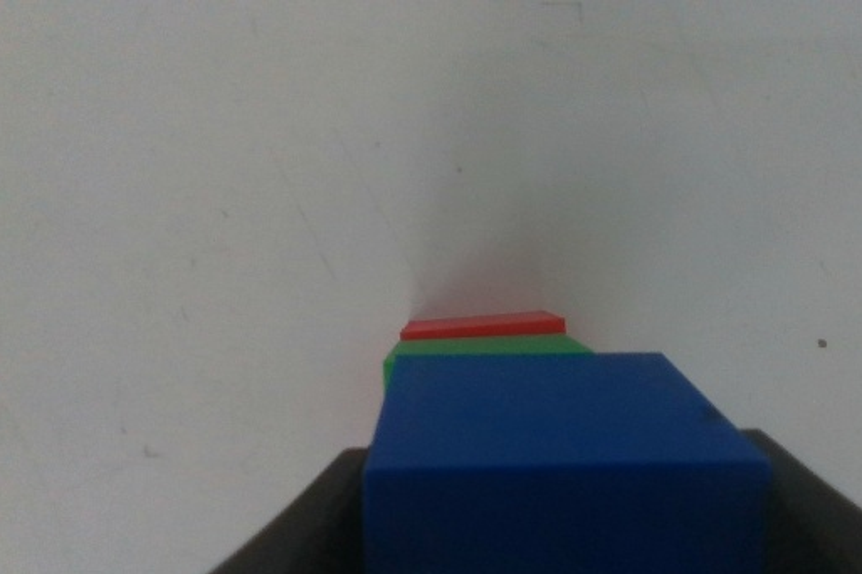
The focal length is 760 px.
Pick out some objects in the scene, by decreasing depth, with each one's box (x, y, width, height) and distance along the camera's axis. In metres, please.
red block: [400, 310, 166, 31], 0.270 m
green block: [383, 334, 208, 54], 0.256 m

